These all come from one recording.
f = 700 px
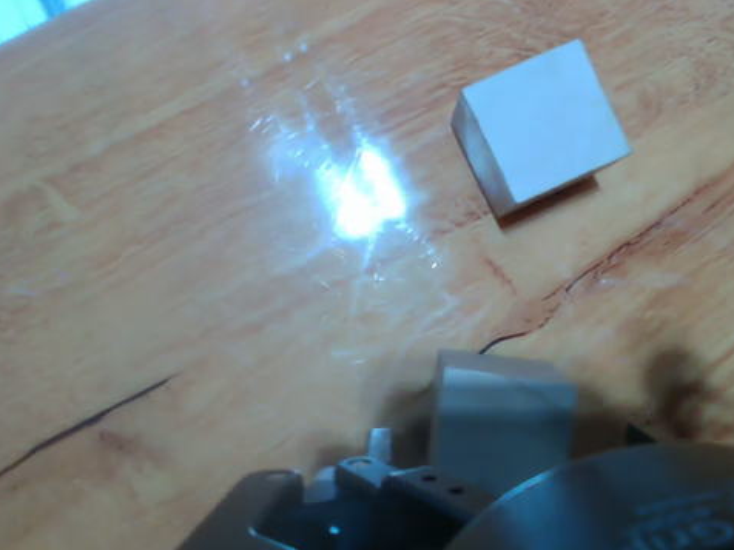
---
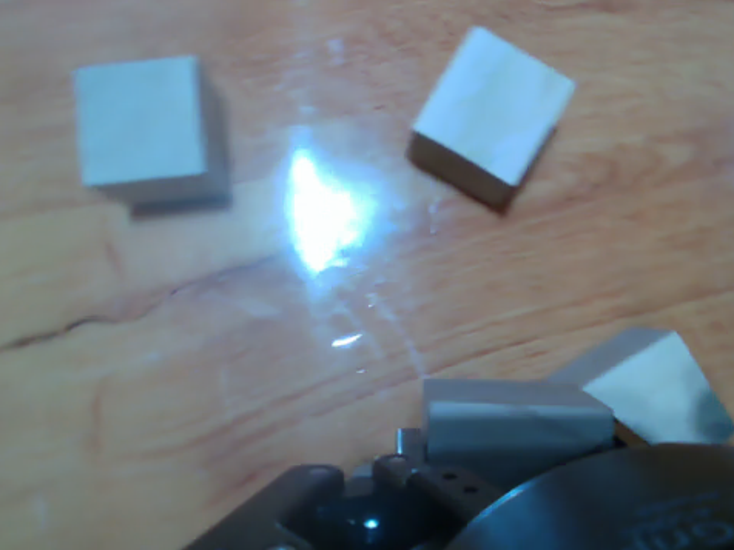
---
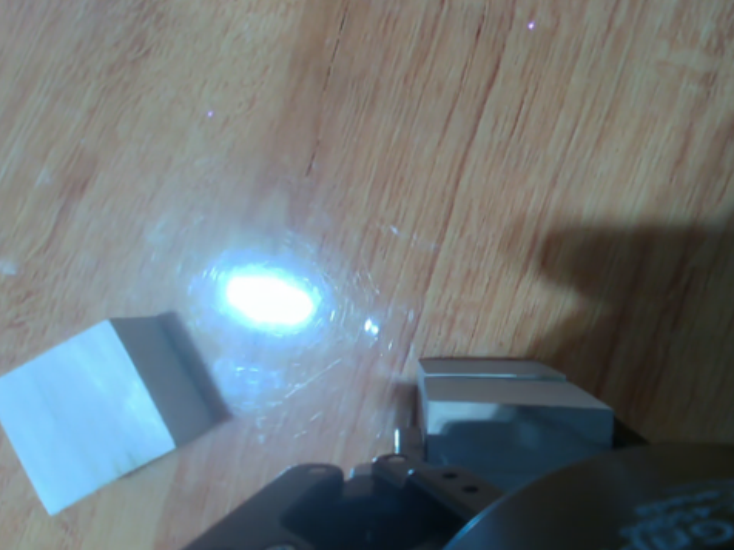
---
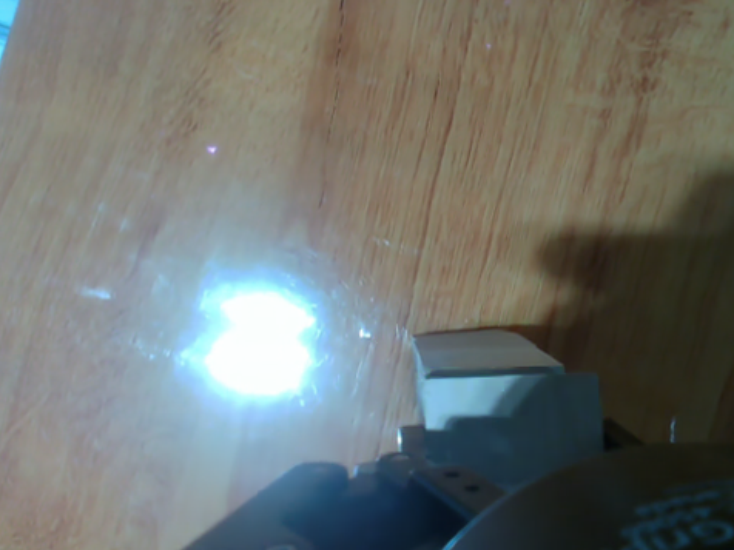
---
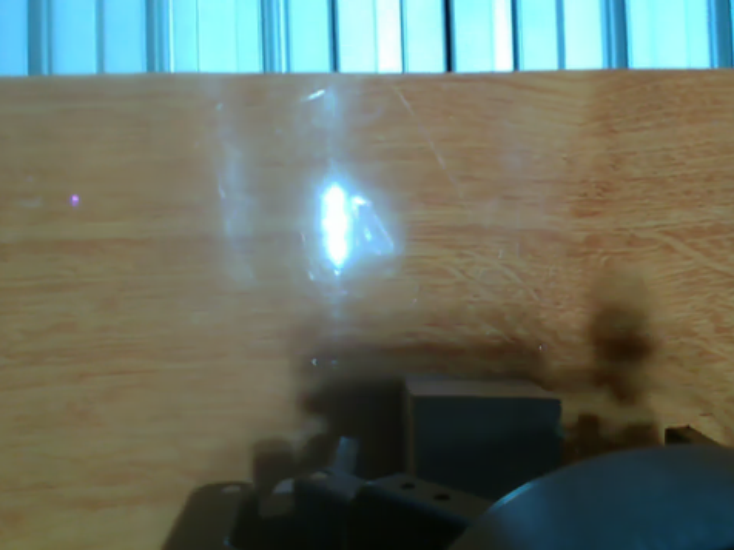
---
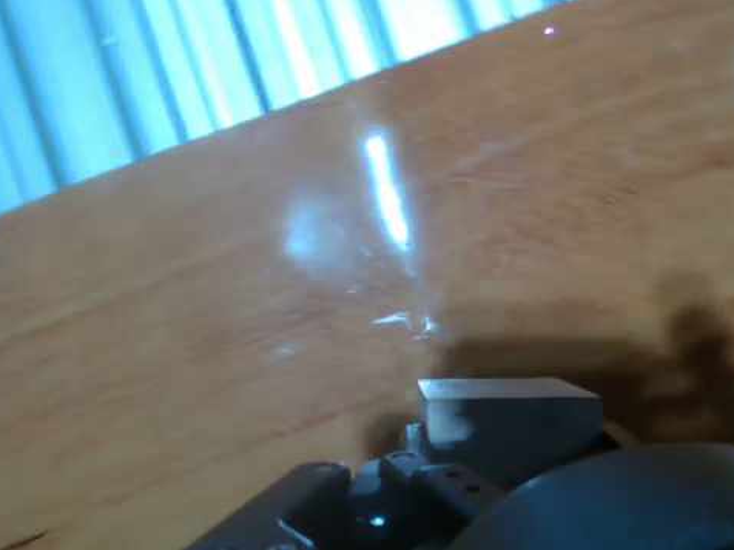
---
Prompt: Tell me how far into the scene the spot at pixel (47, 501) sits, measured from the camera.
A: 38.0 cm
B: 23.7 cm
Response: A

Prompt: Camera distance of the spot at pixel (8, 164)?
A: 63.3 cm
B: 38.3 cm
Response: B

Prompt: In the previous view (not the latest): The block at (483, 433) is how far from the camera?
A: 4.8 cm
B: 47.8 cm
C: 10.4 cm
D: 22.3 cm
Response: D

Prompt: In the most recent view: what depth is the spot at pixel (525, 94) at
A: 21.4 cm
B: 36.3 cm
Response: B

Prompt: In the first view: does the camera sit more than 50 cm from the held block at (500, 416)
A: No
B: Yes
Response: A

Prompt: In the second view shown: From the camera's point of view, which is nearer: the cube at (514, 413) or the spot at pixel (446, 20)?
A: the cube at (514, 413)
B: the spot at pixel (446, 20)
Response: A

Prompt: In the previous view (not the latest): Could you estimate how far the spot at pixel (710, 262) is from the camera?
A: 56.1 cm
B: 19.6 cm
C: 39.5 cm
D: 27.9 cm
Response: D

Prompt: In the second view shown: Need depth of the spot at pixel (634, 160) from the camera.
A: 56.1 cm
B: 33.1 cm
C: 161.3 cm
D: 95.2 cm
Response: B

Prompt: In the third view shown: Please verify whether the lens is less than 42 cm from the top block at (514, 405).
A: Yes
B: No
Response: A

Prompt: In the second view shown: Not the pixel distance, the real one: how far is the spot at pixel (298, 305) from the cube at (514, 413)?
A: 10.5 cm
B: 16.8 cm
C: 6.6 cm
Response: B

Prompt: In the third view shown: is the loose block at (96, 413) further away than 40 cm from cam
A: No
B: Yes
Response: A

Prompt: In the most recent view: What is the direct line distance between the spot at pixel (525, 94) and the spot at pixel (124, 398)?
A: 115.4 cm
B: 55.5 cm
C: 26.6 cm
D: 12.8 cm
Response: C

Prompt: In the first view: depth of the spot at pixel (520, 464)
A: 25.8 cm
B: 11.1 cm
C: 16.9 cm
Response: A

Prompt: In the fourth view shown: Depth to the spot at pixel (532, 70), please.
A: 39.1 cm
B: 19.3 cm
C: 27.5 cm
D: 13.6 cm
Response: A

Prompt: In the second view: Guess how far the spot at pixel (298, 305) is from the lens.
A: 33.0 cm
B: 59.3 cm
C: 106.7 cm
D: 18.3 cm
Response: A

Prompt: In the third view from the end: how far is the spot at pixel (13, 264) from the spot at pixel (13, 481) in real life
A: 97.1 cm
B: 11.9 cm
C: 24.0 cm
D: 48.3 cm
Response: B

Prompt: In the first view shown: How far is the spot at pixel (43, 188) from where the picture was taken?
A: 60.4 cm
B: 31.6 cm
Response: B

